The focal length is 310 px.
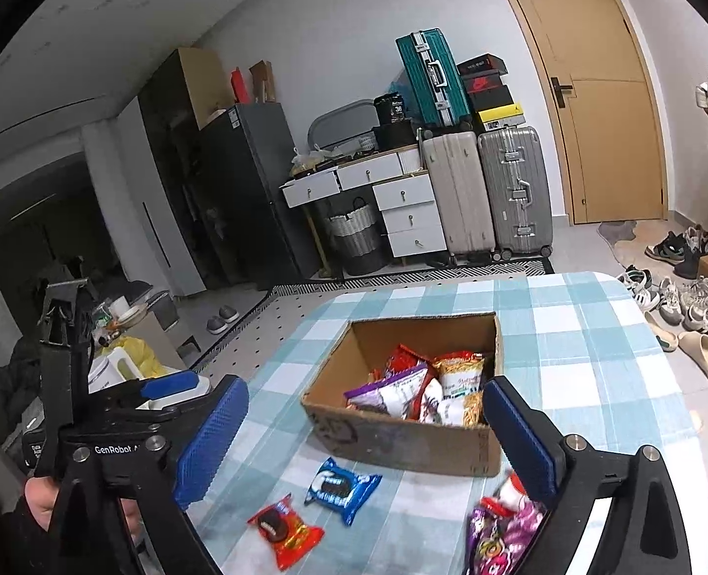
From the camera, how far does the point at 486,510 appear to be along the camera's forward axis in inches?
7.98

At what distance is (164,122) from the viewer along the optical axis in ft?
6.945

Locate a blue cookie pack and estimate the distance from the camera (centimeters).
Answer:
[342,488], 26.5 centimeters

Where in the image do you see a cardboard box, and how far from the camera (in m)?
[401,443], 0.257 m

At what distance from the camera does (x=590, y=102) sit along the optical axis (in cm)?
128.8

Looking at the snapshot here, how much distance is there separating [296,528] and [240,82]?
2.698 m

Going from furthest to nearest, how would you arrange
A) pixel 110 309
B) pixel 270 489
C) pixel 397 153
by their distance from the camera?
pixel 397 153 > pixel 110 309 > pixel 270 489

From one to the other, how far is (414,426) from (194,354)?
196.0 centimetres

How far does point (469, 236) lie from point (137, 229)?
338.0cm

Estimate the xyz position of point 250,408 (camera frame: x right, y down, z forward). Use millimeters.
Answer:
(-178, 206, 470)

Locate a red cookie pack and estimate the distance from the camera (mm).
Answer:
(285, 532), 225 mm

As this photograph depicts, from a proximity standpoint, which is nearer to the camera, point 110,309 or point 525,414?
point 525,414

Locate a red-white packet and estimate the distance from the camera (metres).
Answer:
(512, 492), 0.201 metres

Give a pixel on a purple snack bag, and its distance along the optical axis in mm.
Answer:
(492, 543), 162 mm

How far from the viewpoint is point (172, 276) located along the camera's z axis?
3.064 metres

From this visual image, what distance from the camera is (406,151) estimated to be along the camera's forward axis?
1.607 metres

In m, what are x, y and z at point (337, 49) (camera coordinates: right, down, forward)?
(-0.142, -1.796, 1.767)

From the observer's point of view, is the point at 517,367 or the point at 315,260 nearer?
the point at 517,367

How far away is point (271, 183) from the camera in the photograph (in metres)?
2.012

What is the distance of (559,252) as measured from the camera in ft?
4.953

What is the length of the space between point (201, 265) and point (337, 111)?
197.0 cm

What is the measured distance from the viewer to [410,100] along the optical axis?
1.545 m
